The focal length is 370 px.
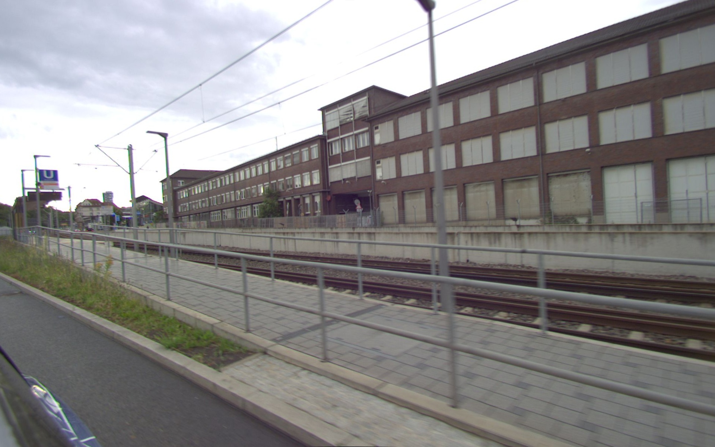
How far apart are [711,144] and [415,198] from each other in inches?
986

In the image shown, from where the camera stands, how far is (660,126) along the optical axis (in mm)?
27396

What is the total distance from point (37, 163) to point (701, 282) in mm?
24294

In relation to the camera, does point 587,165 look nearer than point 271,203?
Yes

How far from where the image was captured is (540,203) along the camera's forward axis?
111 ft

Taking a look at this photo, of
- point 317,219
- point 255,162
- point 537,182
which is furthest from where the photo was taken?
point 255,162

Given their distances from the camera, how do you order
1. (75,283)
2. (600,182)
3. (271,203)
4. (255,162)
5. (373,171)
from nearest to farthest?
(75,283)
(600,182)
(373,171)
(271,203)
(255,162)

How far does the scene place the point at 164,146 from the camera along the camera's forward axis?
38.8 feet

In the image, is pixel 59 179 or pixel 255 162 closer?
pixel 59 179

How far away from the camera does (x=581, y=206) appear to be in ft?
103

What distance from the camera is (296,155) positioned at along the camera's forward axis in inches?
2403

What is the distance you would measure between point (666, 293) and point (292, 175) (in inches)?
2277

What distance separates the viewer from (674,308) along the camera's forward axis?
6589 millimetres

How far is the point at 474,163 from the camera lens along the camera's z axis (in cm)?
3787

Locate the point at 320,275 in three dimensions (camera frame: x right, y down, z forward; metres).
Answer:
(-1.05, 1.75, 12.53)

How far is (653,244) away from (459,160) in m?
30.1

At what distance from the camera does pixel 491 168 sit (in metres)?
36.5

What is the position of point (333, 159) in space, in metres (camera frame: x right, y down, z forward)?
(-2.70, -9.03, 55.03)

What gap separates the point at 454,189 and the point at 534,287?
32.2 meters

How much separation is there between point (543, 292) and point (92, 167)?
27.9m

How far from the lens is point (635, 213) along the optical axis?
94.9 feet

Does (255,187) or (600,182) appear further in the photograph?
(255,187)

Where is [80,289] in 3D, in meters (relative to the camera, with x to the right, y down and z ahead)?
(-5.84, 1.42, 8.01)
